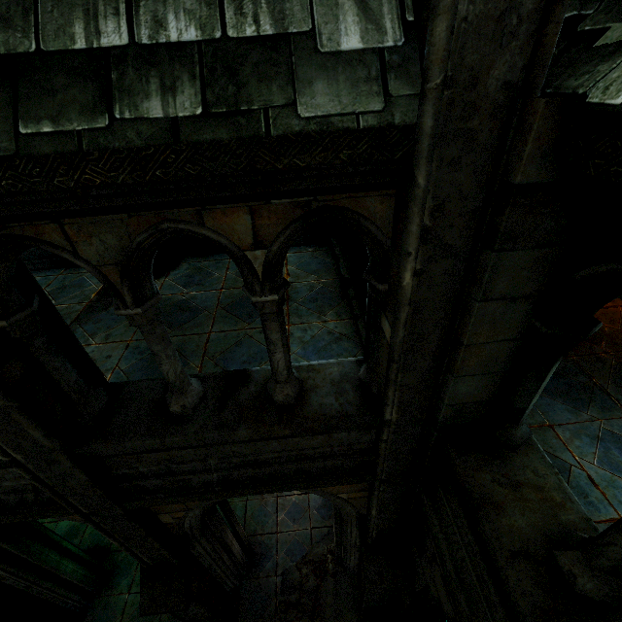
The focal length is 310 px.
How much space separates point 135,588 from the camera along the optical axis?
6805 mm

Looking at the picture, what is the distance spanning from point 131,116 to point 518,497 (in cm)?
330

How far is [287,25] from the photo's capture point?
140cm

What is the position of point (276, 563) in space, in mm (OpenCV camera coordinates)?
(-776, 5670, 6992)

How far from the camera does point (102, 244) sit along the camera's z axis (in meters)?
1.94

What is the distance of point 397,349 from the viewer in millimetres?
2143

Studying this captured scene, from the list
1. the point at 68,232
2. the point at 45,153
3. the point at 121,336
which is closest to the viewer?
the point at 45,153

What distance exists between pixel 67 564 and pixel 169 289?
560 cm

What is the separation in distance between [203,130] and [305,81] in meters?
0.50

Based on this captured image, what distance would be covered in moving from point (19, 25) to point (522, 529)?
3.92 metres

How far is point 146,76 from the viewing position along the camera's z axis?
138 centimetres

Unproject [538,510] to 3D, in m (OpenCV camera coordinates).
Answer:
(1.60, 1.40, 2.18)

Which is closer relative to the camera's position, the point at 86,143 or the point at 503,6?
the point at 503,6

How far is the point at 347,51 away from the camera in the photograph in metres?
1.38

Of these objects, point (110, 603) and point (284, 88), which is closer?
point (284, 88)

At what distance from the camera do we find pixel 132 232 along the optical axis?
6.28 ft

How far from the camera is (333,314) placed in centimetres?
559

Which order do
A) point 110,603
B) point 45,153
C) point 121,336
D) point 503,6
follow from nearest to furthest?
point 503,6, point 45,153, point 121,336, point 110,603

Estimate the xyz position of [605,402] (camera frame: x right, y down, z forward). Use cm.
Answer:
(361, 112, 381)

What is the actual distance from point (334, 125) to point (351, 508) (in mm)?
4927

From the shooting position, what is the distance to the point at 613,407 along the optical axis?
12.3 feet

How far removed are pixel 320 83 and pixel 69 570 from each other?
888cm
